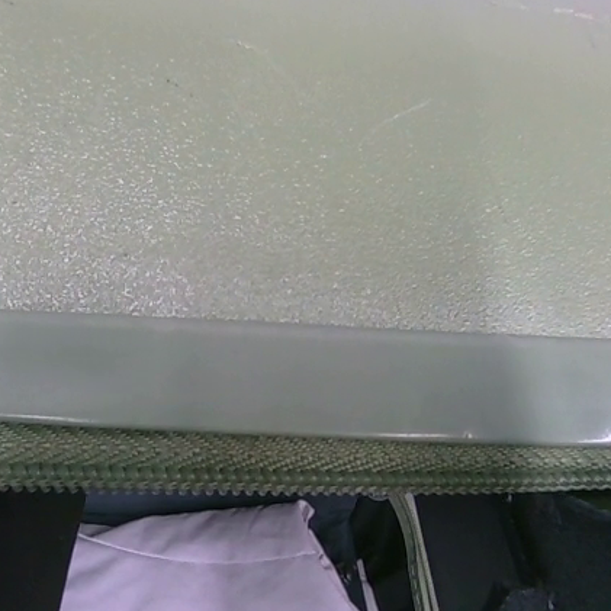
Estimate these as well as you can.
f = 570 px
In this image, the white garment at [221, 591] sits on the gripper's left.
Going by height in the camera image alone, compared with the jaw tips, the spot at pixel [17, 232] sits higher.
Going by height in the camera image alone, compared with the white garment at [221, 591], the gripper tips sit higher.
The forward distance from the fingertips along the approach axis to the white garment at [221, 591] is 1.5 cm.
